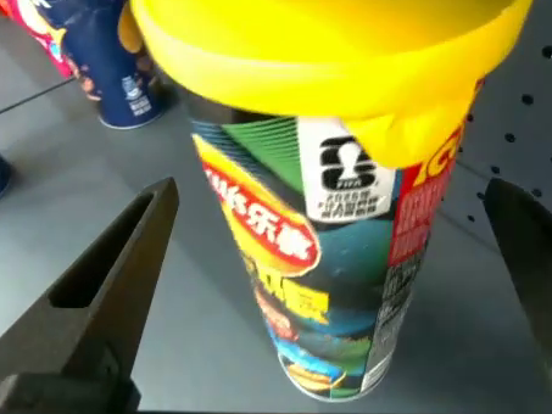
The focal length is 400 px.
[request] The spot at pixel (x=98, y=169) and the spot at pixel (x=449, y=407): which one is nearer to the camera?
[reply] The spot at pixel (x=449, y=407).
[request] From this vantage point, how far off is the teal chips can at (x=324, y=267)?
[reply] 0.095 m.
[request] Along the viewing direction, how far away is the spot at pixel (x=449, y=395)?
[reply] 0.207 m.
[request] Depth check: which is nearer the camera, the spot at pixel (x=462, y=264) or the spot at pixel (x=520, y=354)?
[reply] The spot at pixel (x=520, y=354).
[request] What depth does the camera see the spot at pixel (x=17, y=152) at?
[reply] 0.366 m.
